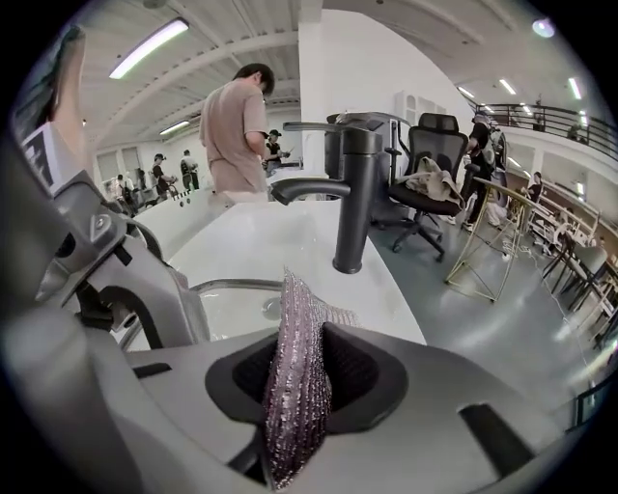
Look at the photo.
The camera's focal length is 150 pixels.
Q1. Tell me how far into the scene pixel (332, 295) sits, measured from the camera. Answer in m.
A1. 0.174

Q2. Of pixel (399, 233) and pixel (421, 194), which is a longer way from the camera?
A2. pixel (399, 233)

Q3. Judge whether pixel (342, 289) lies more than 0.1 metres away from the camera. Yes or no?
A3. yes

Q4. Which object lies further away from the lens, pixel (355, 254) or pixel (299, 324)?
A4. pixel (355, 254)

Q5. Estimate the real-world distance between pixel (355, 254) and pixel (299, 324). Answer in m.
A5. 0.133

